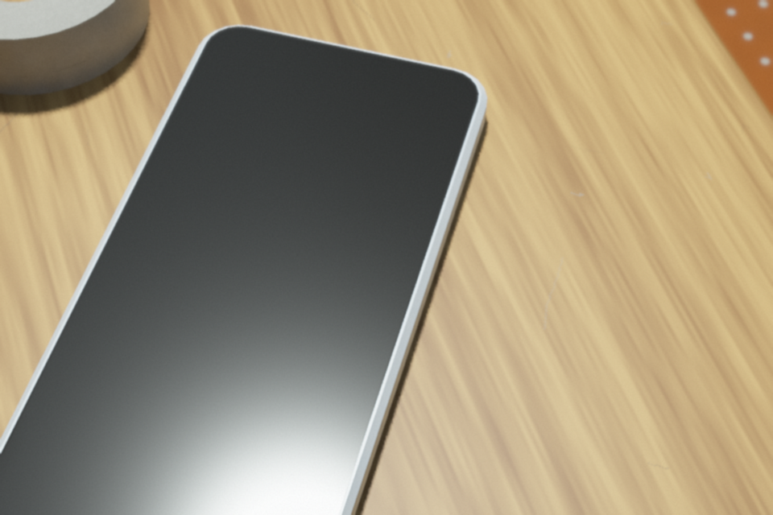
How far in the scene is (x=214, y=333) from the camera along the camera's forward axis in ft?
1.035

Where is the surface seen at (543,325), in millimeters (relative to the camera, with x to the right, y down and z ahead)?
(34, 15, 327)

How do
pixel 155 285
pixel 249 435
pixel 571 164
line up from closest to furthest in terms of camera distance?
pixel 249 435 < pixel 155 285 < pixel 571 164

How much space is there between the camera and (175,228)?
33.2 centimetres

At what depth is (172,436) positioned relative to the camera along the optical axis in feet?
0.986

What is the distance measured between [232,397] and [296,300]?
0.088ft

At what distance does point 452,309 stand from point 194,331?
56mm

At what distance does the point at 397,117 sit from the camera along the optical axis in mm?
352

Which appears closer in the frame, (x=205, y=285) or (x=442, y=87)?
(x=205, y=285)

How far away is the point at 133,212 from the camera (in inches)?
13.17

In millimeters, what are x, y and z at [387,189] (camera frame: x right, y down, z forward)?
(0, -15, 339)

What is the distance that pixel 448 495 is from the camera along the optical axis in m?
0.302

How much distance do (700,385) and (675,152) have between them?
0.213 feet

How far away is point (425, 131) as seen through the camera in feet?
1.146

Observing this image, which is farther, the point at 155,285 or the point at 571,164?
the point at 571,164

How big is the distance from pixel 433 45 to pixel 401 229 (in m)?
0.066

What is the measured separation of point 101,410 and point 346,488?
53mm

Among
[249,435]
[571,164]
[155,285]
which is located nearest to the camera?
[249,435]

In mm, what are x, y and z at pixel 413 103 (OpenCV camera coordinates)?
(6, -36, 355)

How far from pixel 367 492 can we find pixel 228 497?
2.9 cm

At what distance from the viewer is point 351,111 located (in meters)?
0.353

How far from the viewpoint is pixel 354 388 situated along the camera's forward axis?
0.307 metres

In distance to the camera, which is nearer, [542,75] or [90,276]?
[90,276]
